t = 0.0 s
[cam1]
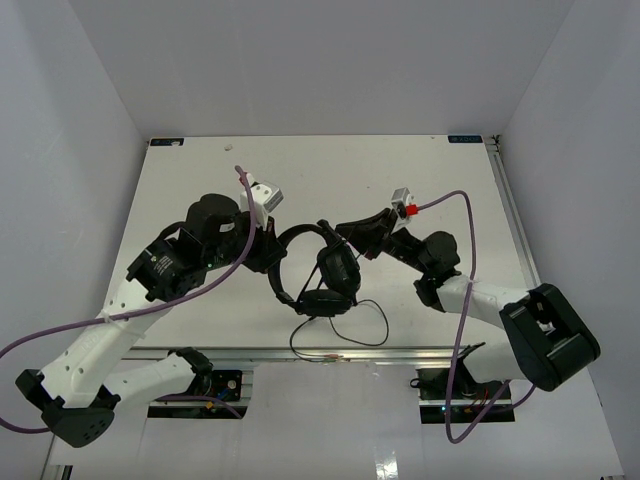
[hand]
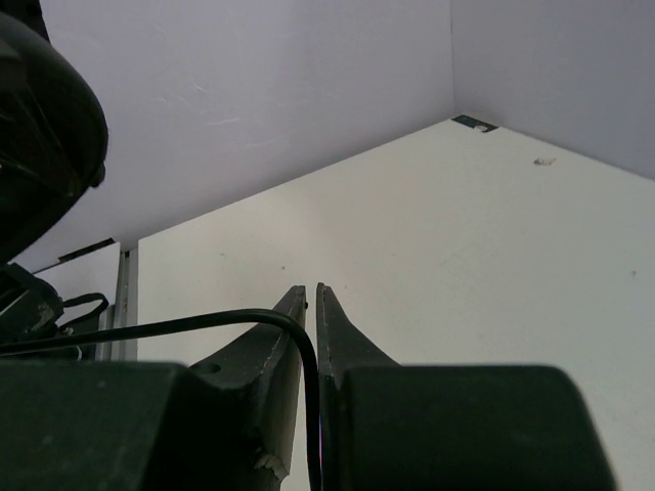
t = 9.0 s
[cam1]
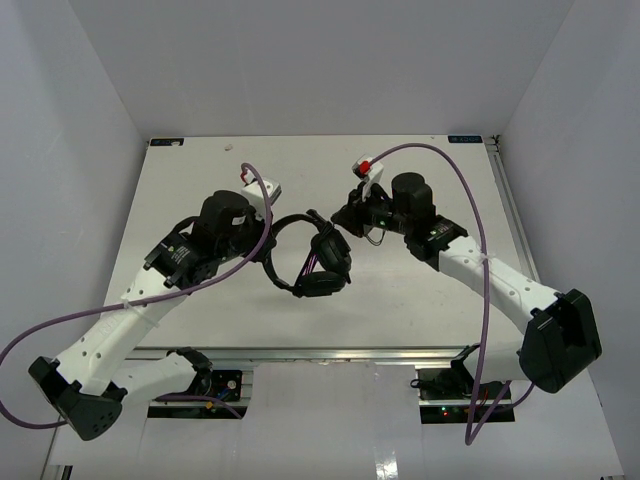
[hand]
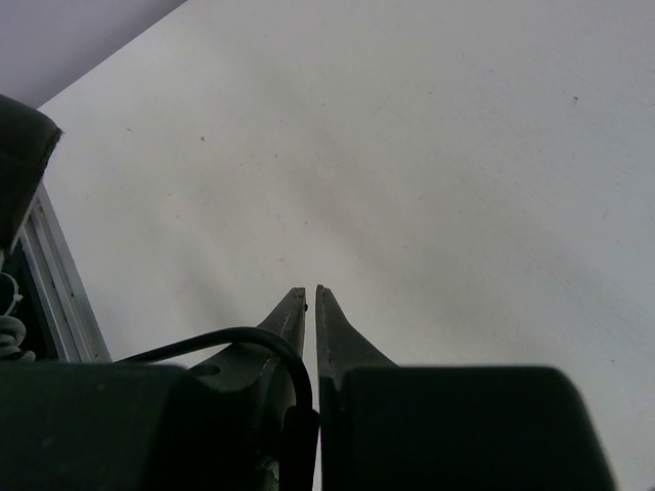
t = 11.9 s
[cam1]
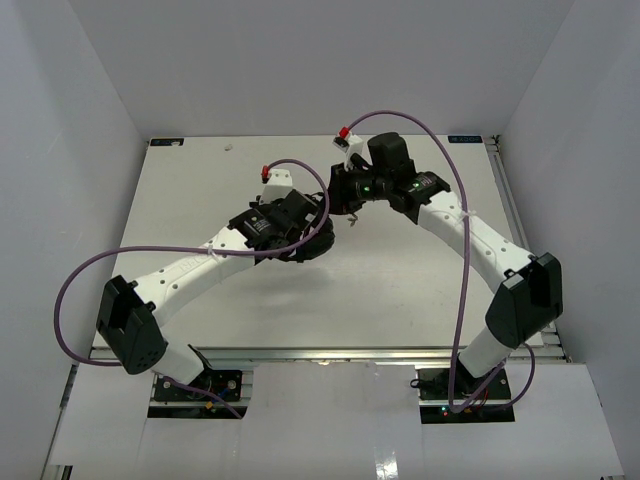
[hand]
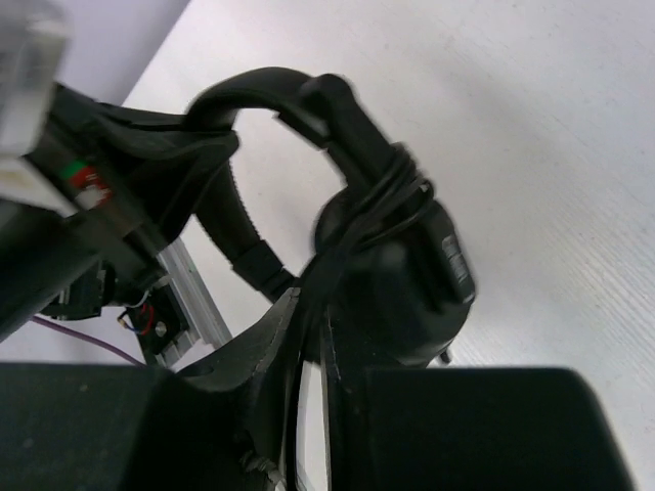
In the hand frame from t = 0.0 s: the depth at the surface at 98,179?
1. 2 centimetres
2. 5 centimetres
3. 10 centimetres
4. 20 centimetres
4
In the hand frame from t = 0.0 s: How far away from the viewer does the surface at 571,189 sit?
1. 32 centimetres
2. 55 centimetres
2
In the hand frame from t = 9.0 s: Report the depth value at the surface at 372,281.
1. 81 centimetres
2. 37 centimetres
2
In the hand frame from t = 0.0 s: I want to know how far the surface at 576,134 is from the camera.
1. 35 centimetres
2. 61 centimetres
2
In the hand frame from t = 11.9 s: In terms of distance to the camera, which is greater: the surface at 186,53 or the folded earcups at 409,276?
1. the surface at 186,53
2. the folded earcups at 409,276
1
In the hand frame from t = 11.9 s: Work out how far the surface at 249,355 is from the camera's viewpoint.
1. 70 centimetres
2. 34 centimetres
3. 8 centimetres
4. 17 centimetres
3
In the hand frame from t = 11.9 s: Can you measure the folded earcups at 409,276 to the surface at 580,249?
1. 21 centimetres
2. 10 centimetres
1
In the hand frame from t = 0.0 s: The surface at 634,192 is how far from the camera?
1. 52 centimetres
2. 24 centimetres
1
